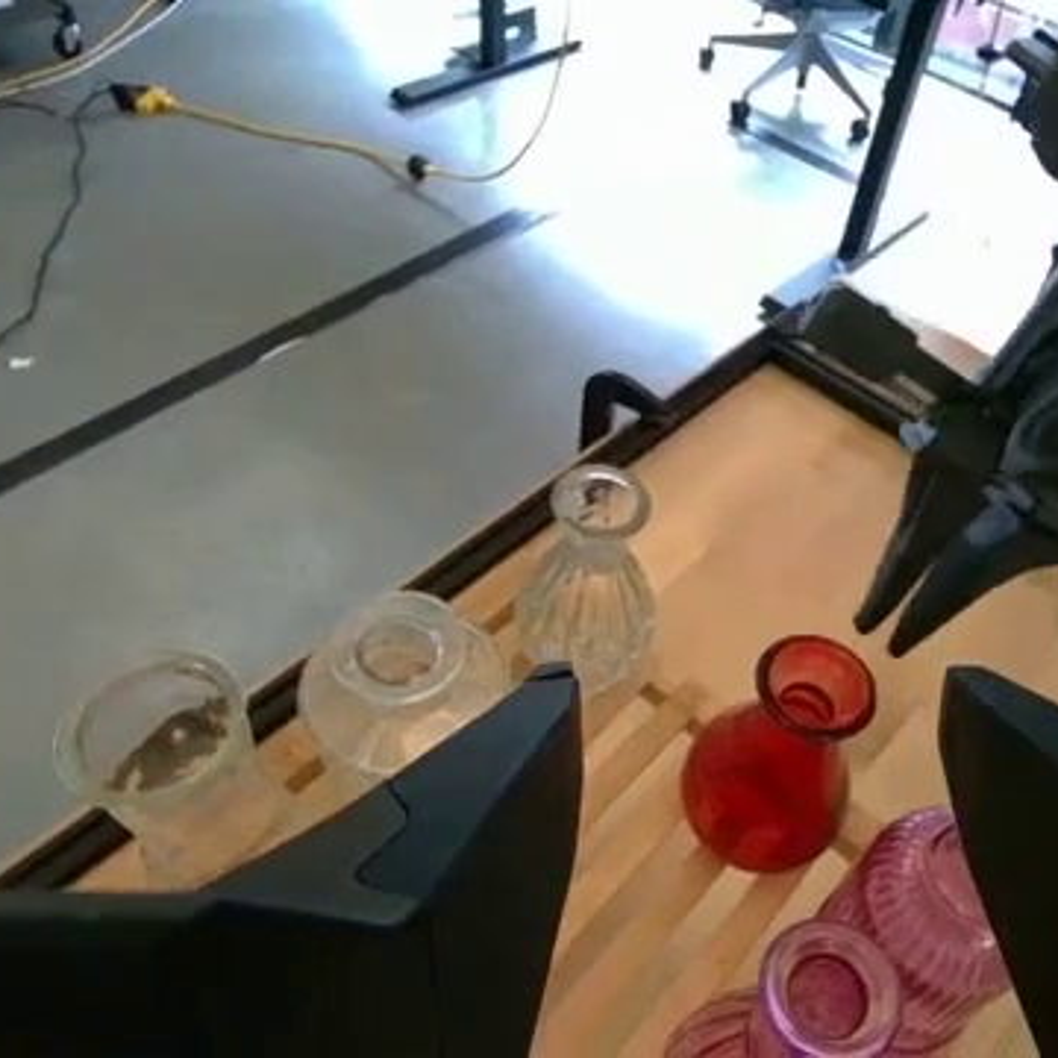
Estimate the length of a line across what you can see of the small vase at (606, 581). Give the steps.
Actual size ~ 5.0 cm
Opposite edges: (542, 560), (651, 596)
Size in pixels = sqrt((651 - 542)**2 + (596 - 560)**2) = 115 px
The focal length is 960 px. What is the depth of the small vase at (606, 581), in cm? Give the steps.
Distance = focal length * actual size / size in pixels = 960 * 5.0 / 115 = 41.7 cm
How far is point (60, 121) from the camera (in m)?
2.622
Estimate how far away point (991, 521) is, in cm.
32.2
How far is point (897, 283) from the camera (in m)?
2.560
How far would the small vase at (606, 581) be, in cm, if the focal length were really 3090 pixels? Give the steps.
Distance = focal length * actual size / size in pixels = 3090 * 5.0 / 115 = 134.3 cm
